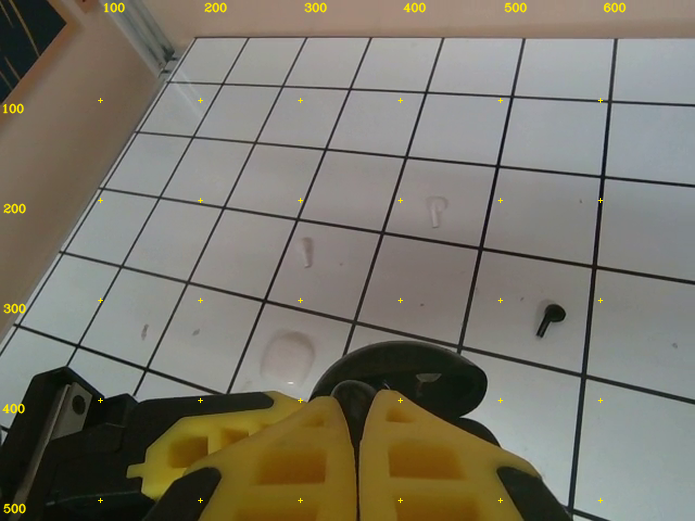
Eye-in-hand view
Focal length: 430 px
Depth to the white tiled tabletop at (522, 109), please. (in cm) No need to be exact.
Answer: Around 48 centimetres.
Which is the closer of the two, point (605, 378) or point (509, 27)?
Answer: Point (605, 378).
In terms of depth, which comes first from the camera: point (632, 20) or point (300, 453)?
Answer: Point (300, 453).
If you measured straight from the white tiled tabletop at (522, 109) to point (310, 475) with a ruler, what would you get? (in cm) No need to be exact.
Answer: Around 50 centimetres.
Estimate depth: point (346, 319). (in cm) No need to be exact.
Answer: Around 42 centimetres.
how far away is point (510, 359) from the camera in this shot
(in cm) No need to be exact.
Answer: Around 36 centimetres.
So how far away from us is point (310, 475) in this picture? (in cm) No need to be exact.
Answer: Around 7 centimetres.
